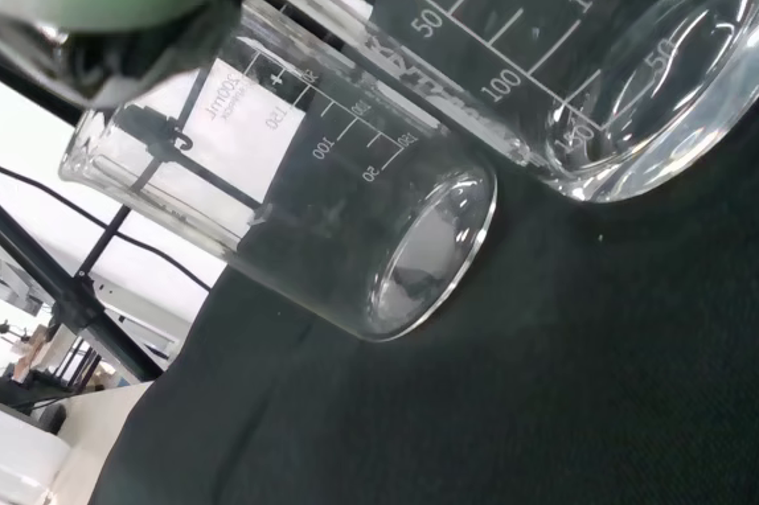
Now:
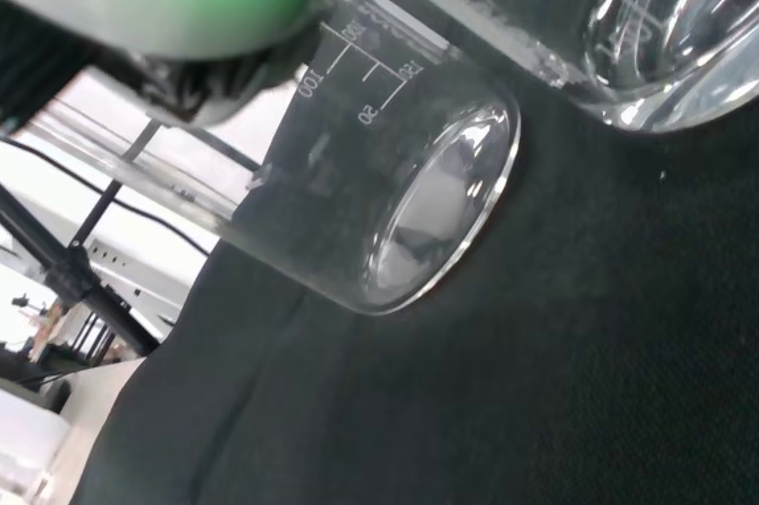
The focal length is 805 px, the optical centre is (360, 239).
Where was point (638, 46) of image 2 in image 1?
[585, 142]
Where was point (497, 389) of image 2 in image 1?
[478, 398]
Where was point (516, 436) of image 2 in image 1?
[492, 433]
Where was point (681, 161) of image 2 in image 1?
[615, 227]
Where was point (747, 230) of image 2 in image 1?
[655, 281]
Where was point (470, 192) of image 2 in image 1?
[458, 238]
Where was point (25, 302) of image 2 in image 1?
[6, 328]
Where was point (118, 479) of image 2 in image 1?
[133, 491]
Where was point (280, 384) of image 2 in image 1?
[293, 400]
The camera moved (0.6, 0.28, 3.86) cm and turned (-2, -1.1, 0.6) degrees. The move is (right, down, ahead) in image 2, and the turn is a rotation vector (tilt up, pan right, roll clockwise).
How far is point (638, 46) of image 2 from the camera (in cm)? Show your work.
In image 1: (585, 142)
Lens distortion: small
With the camera's turn undone = (585, 142) rotated by (2, 1.1, -0.6) degrees = (602, 110)
Parallax in y = 110 - 46 = 64 px
Pixels from centre = 110 - 239 = -129 px
Depth = (focal length * move down - pixels from centre * move ahead) / parallax = (805 * 0.28 - (-129) * 3.86) / 64 = (225.4 - (-497.94)) / 64 = 723.34 / 64 = 11.3 cm
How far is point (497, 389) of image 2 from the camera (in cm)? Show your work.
In image 1: (478, 398)
Lens distortion: small
With the camera's turn undone = (478, 398) rotated by (2, 1.1, -0.6) degrees = (495, 368)
Parallax in y = 368 - 389 = -21 px
Pixels from centre = 368 - 239 = 129 px
Depth = (focal length * move down - pixels from centre * move ahead) / parallax = (805 * 0.28 - 129 * 3.86) / (-21) = (225.4 - 497.94) / (-21) = -272.54 / (-21) = 13.0 cm
